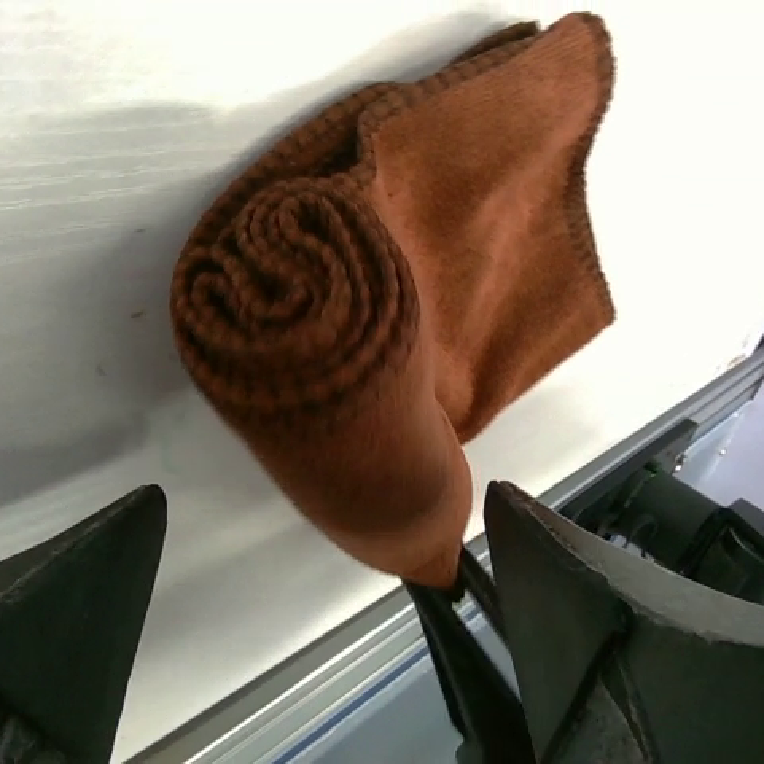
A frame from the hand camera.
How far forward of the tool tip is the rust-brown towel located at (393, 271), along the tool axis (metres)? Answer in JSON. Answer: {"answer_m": 0.019}
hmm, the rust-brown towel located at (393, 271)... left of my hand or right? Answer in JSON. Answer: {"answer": "right"}
